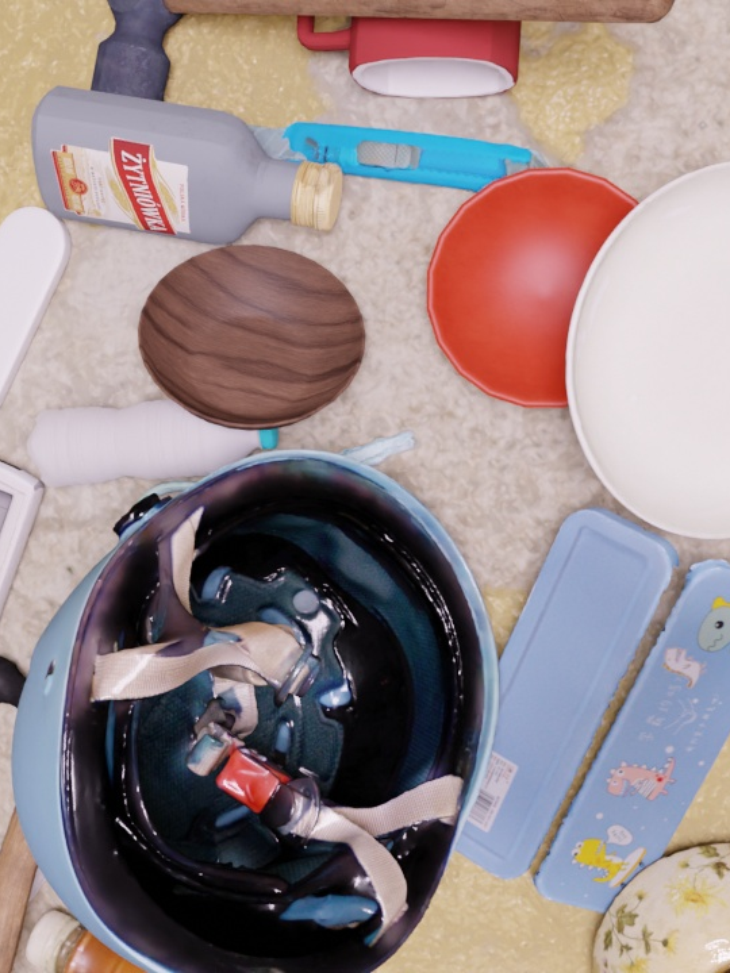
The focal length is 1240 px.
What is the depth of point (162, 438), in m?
0.666
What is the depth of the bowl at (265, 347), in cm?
66.4
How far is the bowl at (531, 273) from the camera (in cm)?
64.7
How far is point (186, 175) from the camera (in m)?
0.640
